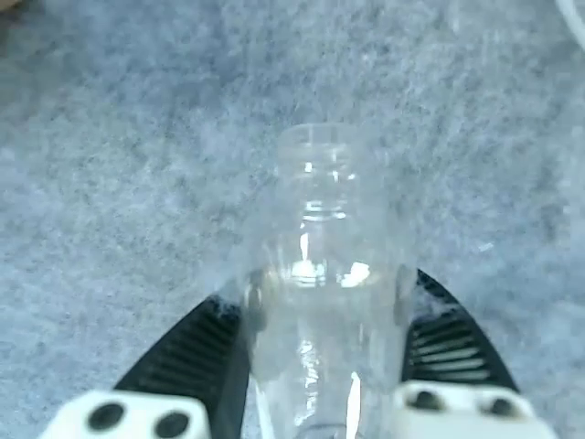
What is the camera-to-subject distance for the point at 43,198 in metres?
0.177

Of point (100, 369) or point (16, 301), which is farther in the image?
point (100, 369)

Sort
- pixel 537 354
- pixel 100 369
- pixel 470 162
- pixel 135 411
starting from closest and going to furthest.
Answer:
pixel 135 411 < pixel 470 162 < pixel 537 354 < pixel 100 369

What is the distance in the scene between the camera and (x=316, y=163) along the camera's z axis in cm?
14.5

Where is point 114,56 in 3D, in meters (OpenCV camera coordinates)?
(-0.059, -0.054, 0.139)

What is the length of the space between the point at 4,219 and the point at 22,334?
83 mm

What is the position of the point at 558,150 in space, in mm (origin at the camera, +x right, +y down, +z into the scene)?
(87, -23, 136)

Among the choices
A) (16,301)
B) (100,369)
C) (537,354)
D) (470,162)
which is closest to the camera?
(470,162)

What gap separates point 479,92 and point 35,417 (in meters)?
0.332

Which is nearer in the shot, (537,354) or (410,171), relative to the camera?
(410,171)

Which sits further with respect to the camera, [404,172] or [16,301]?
[16,301]

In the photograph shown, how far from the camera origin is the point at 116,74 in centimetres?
14.2

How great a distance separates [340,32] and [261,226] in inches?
3.11

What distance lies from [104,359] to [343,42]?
21.3 centimetres

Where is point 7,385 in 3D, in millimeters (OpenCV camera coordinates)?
(-184, 108, 266)

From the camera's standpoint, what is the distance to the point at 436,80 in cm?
12.9

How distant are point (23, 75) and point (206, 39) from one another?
7.0cm

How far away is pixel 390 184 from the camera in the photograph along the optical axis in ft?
0.492

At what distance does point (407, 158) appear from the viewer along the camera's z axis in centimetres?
14.5

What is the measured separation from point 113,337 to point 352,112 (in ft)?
0.577

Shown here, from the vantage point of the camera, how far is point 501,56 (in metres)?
0.122

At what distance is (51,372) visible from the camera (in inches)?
9.88

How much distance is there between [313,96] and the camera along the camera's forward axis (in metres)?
0.137
